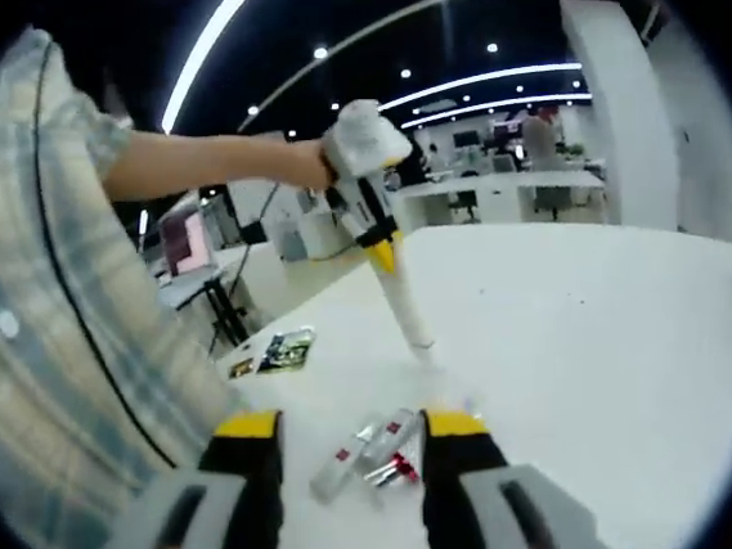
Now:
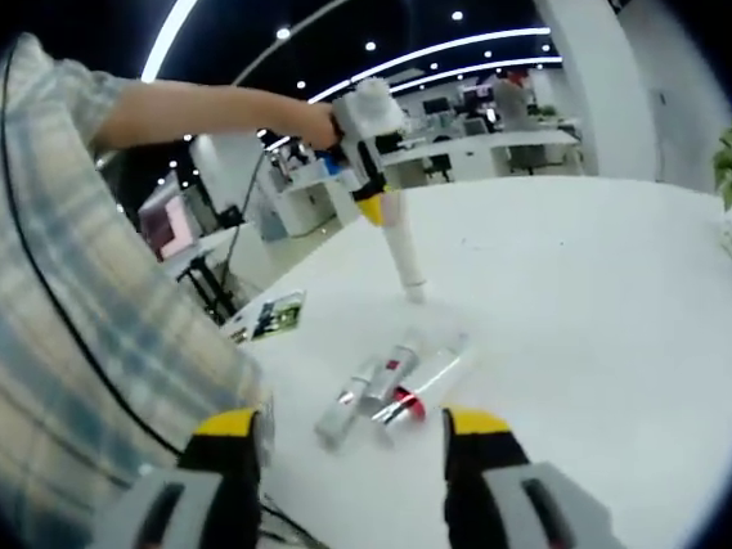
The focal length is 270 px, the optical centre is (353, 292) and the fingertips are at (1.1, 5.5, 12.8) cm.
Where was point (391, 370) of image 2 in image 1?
[392, 433]
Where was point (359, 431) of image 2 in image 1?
[353, 489]
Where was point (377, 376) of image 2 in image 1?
[377, 436]
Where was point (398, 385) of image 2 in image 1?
[396, 450]
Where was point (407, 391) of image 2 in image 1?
[404, 458]
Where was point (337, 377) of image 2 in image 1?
[337, 429]
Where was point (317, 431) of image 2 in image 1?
[311, 484]
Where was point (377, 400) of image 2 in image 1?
[374, 461]
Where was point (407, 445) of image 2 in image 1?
[398, 509]
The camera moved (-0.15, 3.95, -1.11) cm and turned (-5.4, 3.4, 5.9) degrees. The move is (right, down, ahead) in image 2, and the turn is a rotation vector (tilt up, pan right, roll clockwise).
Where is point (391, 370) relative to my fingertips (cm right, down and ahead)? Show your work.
In image 1: (392, 433)
Lens distortion: too large to triangulate
Depth ≈ 30.1 cm
Right of the camera ≈ 4.4 cm
Down from the camera ≈ 9.1 cm
From the fingertips = (right, down, depth) − fingertips = (4.4, 9.1, 30.1) − (1.1, 5.5, 12.8) = (3.3, 3.6, 17.3) cm
Between the fingers? no
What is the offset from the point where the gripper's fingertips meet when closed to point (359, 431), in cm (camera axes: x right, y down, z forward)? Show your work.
In image 1: (353, 489)
Lens distortion: too large to triangulate
Depth ≈ 27.5 cm
Right of the camera ≈ 0.7 cm
Down from the camera ≈ 15.7 cm
From the fingertips = (right, down, depth) − fingertips = (0.7, 15.7, 27.5) − (1.1, 5.5, 12.8) = (-0.4, 10.2, 14.7) cm
Between the fingers? no
